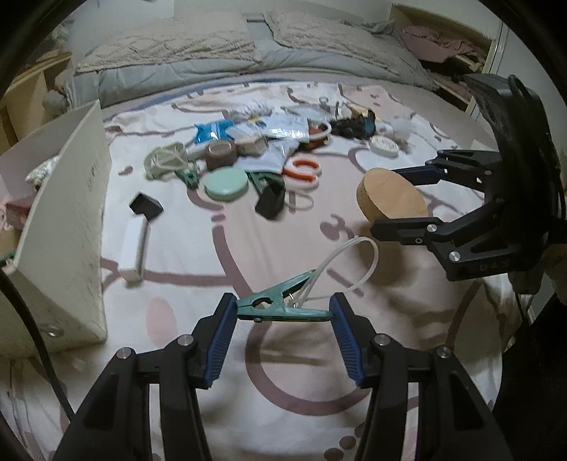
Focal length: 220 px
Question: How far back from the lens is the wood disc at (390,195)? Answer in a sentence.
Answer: It's 158 mm away.

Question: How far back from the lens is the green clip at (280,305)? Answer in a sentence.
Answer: It's 113 mm away.

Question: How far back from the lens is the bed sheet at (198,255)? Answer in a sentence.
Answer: It's 181 mm away.

